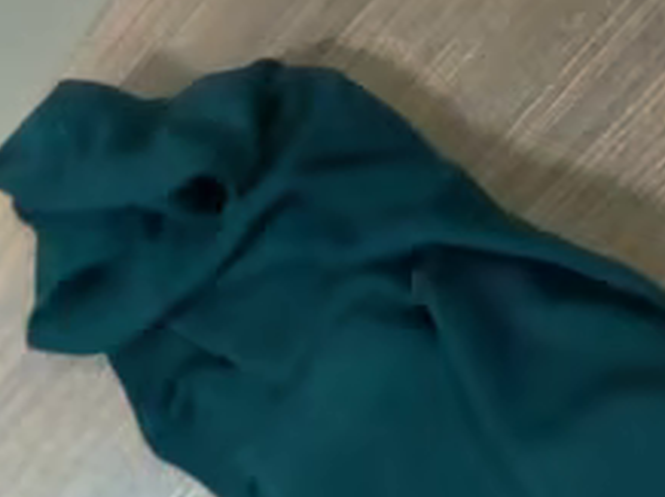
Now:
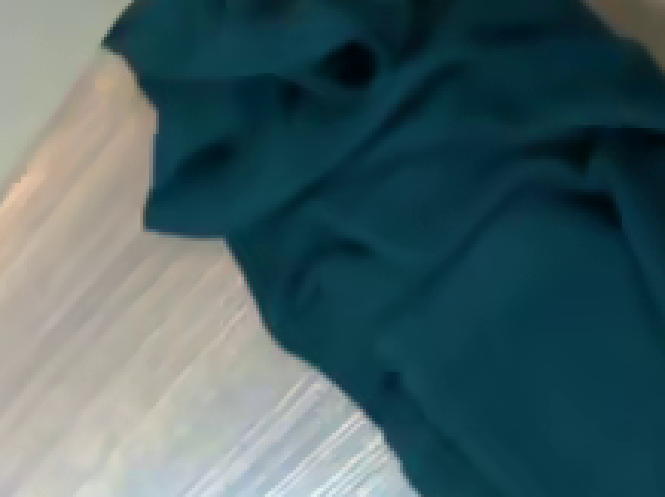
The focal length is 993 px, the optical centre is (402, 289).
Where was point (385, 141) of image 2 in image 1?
[239, 263]
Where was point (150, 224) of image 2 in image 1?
[33, 344]
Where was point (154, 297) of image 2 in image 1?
[43, 411]
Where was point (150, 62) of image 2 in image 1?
[22, 194]
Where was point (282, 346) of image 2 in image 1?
[159, 455]
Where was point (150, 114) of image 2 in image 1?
[32, 238]
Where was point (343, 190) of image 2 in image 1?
[205, 308]
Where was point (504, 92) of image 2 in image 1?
[339, 216]
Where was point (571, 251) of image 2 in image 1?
[400, 361]
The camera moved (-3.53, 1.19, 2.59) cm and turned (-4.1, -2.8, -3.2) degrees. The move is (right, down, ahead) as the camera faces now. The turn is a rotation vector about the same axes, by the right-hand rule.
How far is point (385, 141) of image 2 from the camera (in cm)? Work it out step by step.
Same point in image 1: (239, 263)
Lens distortion: small
Without the rotation = (239, 263) rotated by (4.1, 2.8, 3.2) degrees = (291, 184)
Shift in x = 291 - 385 = -94 px
Pixels from centre = 291 - 402 = -111 px
Depth = (focal length · move right - pixels from centre · move ahead) / shift = (993 · (-3.53) - (-111) · 2.59) / (-94) = (-3505.29 - (-287.49)) / (-94) = -3217.8 / (-94) = 34.2 cm
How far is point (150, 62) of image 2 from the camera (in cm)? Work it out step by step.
Same point in image 1: (22, 194)
Lens distortion: small
Without the rotation = (22, 194) rotated by (4.1, 2.8, 3.2) degrees = (81, 104)
Shift in x = 81 - 150 = -69 px
Pixels from centre = 81 - 402 = -321 px
Depth = (focal length · move right - pixels from centre · move ahead) / shift = (993 · (-3.53) - (-321) · 2.59) / (-69) = (-3505.29 - (-831.39)) / (-69) = -2673.9 / (-69) = 38.8 cm
